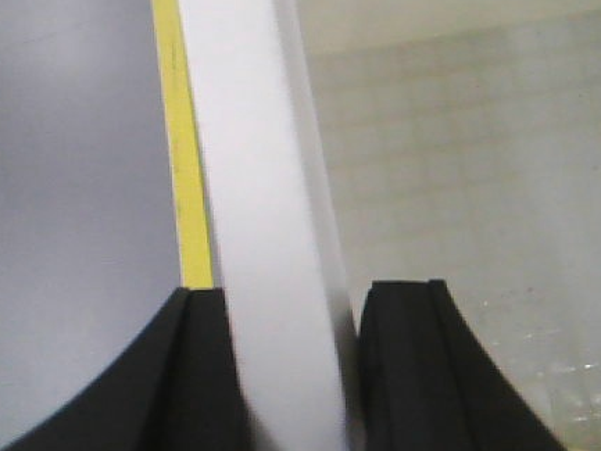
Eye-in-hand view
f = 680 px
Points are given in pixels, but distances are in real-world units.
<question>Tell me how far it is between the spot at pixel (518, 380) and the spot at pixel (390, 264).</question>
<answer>77 millimeters</answer>
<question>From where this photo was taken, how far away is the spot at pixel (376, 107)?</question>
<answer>335 millimeters</answer>
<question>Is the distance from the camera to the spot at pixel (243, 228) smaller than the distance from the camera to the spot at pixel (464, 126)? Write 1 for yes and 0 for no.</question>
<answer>1</answer>
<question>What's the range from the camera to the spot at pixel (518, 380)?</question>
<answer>321 millimeters</answer>
